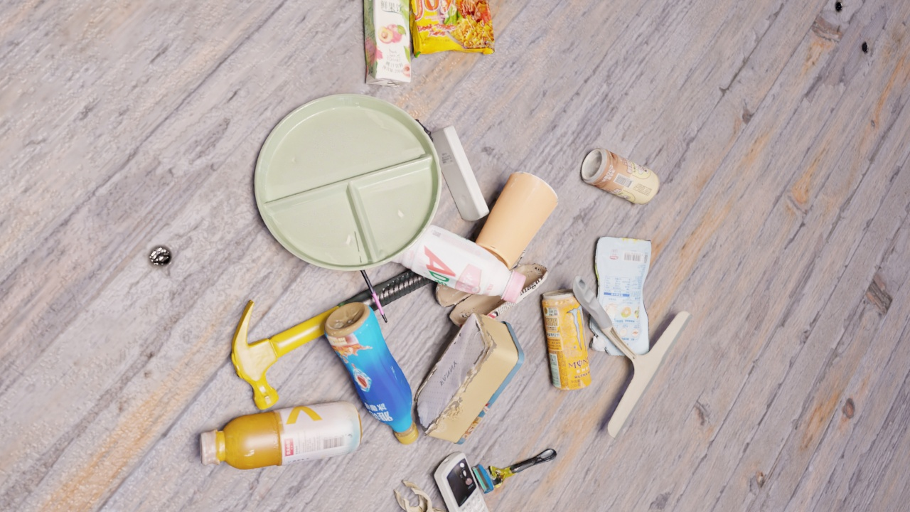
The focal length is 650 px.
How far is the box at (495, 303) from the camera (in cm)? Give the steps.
Edges: (438, 303), (547, 274)
True span across the line of sight: about 15.9 cm
Span in the image = sqrt((547 - 438)^2 + (303 - 274)^2) = 113 px
Depth = focal length * true span / span in the image = 650 * 15.9 / 113 = 91.5 cm
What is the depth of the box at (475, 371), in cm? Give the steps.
Edges: (507, 323), (427, 435)
True span across the line of sight: about 18.2 cm
Span in the image = sqrt((507 - 427)^2 + (435 - 323)^2) = 138 px
Depth = focal length * true span / span in the image = 650 * 18.2 / 138 = 85.7 cm
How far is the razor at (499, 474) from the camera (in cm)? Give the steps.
Edges: (478, 485), (552, 448)
True span across the line of sight: about 12.5 cm
Span in the image = sqrt((552 - 478)^2 + (485 - 448)^2) = 83 px
Depth = focal length * true span / span in the image = 650 * 12.5 / 83 = 97.9 cm
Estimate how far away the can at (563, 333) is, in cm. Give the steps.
Edges: (559, 289), (572, 390)
True span across the line of sight: about 15.3 cm
Span in the image = sqrt((572 - 559)^2 + (390 - 289)^2) = 102 px
Depth = focal length * true span / span in the image = 650 * 15.3 / 102 = 97.5 cm
